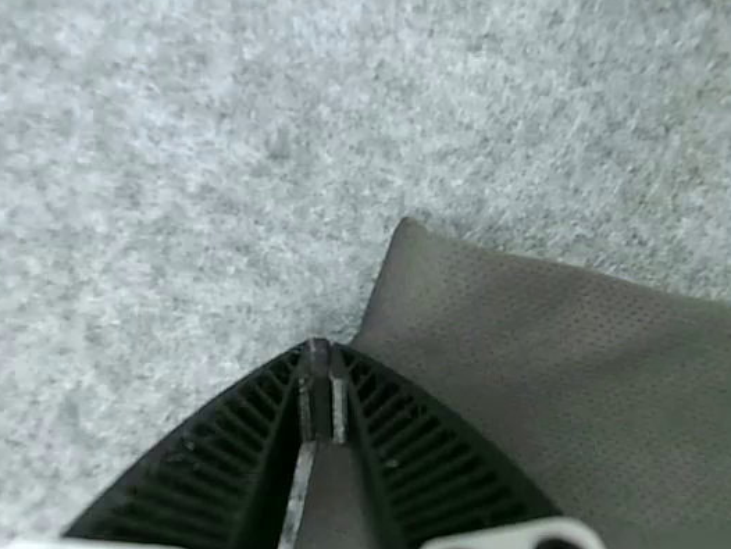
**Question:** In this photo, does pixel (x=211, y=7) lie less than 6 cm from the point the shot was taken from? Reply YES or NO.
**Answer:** NO

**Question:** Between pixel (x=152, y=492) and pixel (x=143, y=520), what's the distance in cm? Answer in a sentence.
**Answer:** They're about 0.5 cm apart.

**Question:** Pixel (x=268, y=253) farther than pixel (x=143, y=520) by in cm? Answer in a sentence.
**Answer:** Pixel (x=268, y=253) is 3.3 cm farther back.

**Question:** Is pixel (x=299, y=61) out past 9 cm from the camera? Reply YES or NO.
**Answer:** YES

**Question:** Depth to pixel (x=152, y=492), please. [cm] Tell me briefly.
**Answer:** Looks like 8.5 cm.

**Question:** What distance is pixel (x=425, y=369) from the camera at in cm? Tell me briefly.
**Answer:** About 12.2 cm from the camera.

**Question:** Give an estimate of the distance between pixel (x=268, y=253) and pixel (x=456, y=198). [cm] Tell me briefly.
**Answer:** About 3.6 cm apart.

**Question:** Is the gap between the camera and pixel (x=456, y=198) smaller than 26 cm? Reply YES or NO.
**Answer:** YES

